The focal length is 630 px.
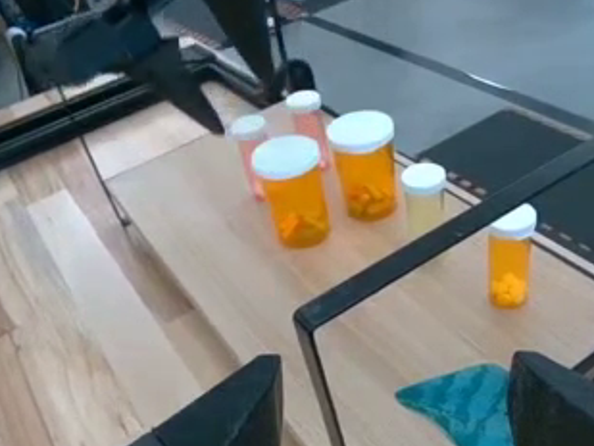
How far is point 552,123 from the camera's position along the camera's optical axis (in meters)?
2.196

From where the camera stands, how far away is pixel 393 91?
104.21 inches

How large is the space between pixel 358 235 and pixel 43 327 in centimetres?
26.0

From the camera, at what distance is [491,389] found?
0.448 ft

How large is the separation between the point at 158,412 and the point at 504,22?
9.822 ft

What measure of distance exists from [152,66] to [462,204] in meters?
0.226

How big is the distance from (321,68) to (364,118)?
8.578ft

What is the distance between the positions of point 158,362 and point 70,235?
21.1 centimetres

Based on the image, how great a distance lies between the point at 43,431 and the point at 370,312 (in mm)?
231

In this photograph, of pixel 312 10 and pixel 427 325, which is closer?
pixel 427 325

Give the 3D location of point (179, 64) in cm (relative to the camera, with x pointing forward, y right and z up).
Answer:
(36.5, -6.5, 8.9)

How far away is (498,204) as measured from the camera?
22.3 centimetres

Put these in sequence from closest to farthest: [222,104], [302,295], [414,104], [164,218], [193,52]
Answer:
[302,295]
[164,218]
[222,104]
[193,52]
[414,104]

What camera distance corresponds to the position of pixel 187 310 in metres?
0.481

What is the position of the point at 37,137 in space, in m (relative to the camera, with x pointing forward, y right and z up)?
(0.754, -0.299, 0.097)

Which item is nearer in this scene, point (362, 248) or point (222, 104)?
point (362, 248)

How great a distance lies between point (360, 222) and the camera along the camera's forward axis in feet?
1.477

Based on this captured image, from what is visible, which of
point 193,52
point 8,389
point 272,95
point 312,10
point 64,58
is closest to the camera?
point 64,58

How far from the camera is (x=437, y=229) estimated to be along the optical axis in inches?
8.54

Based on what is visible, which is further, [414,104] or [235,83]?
[414,104]

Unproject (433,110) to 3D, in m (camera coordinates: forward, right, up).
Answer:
(2.447, 0.537, 0.436)

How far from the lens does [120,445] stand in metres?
0.391

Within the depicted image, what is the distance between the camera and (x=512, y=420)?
0.098 meters
